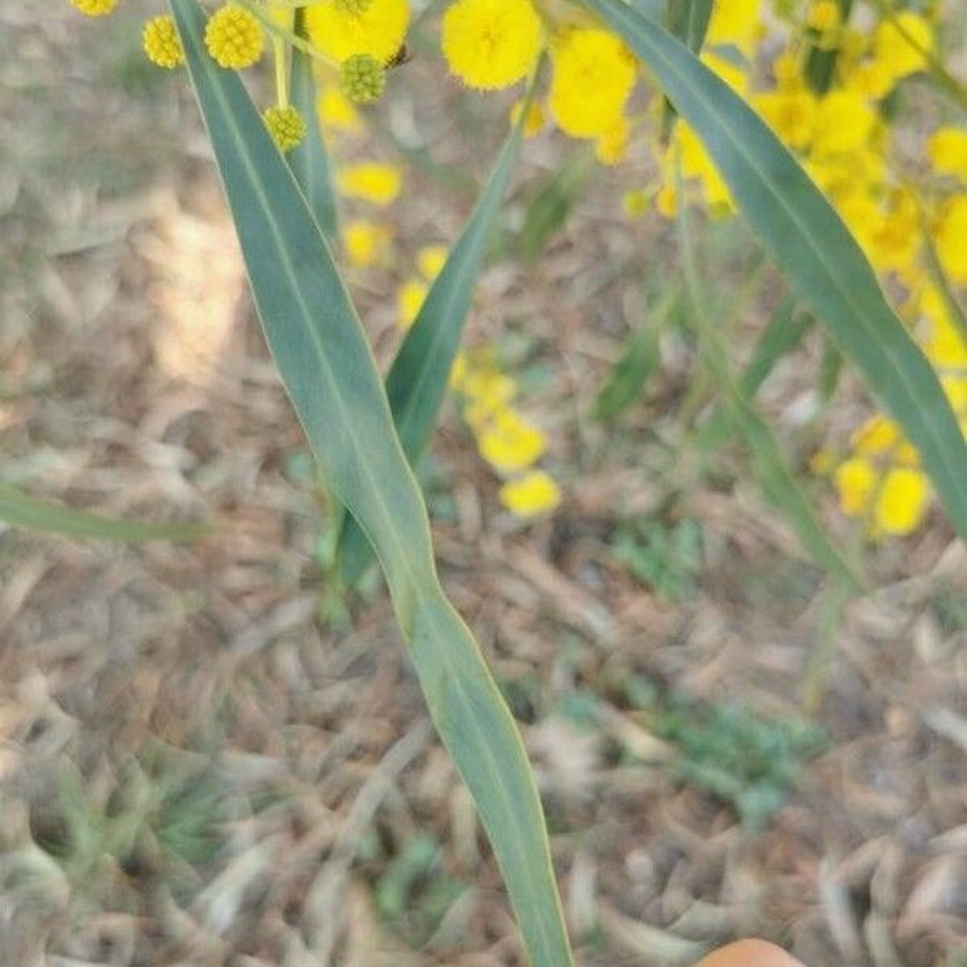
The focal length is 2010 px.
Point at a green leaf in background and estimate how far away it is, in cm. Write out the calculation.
Location: (434, 342)
Endpoints: (347, 584), (535, 76)
Size in the image = sqrt((535 - 347)^2 + (584 - 76)^2) = 542 px
Actual size ≈ 7.0 cm
Depth = focal length * actual size / size in the image = 2010 * 7.0 / 542 = 26.0 cm
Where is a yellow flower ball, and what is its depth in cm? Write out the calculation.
Location: (590, 81)
Endpoints: (582, 136), (597, 28)
Size in the image = sqrt((597 - 582)^2 + (136 - 28)^2) = 109 px
Actual size ≈ 1.3 cm
Depth = focal length * actual size / size in the image = 2010 * 1.3 / 109 = 24.0 cm
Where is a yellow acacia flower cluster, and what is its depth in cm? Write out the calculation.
Location: (413, 290)
Endpoints: (323, 74), (545, 513)
Size in the image = sqrt((545 - 323)^2 + (513 - 74)^2) = 492 px
Actual size ≈ 8.8 cm
Depth = focal length * actual size / size in the image = 2010 * 8.8 / 492 = 36.0 cm
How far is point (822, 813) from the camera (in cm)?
40.1
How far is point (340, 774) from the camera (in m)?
0.406
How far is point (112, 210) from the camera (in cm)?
46.6
